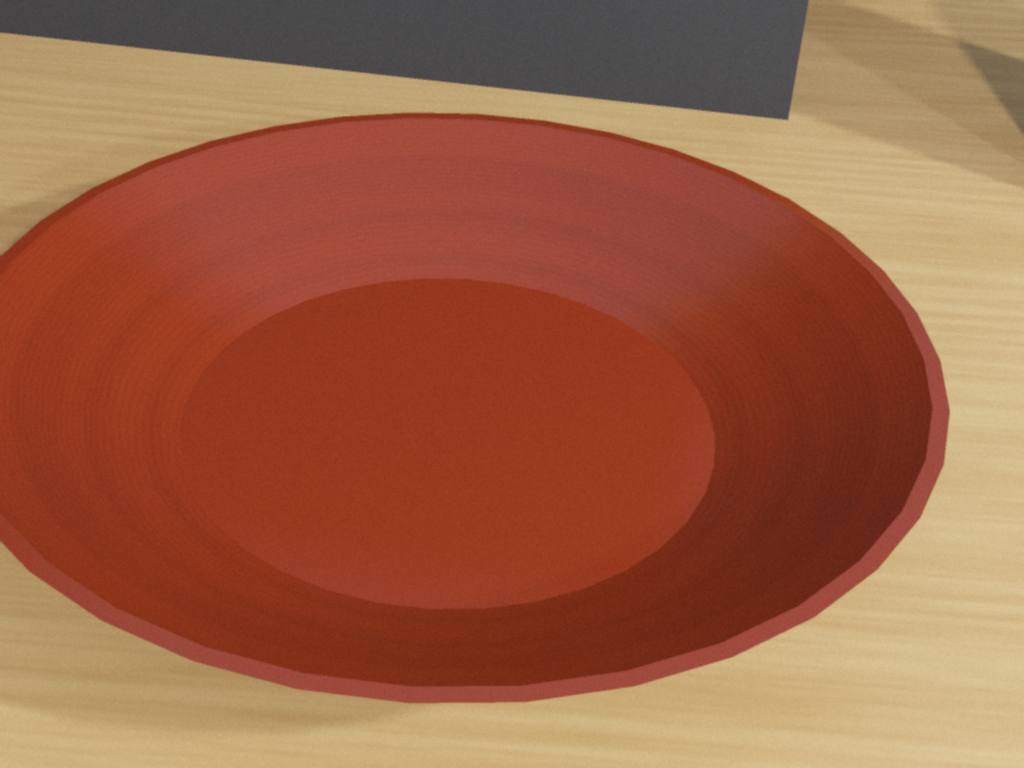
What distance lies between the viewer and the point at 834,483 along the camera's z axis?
259 mm

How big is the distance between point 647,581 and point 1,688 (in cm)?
10.3

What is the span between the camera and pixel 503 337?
31.0 cm

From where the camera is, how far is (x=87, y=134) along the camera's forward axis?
380mm

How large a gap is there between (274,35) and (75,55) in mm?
55

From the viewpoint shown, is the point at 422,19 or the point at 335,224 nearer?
the point at 335,224

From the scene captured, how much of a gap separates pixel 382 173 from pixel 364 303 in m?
0.04

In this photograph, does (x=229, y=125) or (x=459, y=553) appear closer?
(x=459, y=553)

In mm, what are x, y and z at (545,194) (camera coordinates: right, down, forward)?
(7, -42, 336)

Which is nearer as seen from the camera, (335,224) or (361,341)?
(361,341)

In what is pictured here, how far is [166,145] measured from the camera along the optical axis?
0.38m

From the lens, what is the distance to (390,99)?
0.41 metres

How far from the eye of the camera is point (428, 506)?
26.7 centimetres

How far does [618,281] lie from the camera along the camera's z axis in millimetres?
323

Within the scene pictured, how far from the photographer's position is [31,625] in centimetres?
24.5

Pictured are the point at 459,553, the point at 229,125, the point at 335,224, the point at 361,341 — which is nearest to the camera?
the point at 459,553

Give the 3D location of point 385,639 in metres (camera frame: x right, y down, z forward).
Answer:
(-0.019, 0.039, 0.231)

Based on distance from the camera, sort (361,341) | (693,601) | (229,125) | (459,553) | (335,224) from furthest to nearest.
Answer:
1. (229,125)
2. (335,224)
3. (361,341)
4. (459,553)
5. (693,601)

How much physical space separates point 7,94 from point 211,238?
0.11 meters

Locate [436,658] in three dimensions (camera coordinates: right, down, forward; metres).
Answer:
(-0.011, 0.040, 0.222)

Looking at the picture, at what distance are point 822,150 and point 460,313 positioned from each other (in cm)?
12.7

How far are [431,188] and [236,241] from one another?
46 millimetres

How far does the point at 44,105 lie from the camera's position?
0.39 m
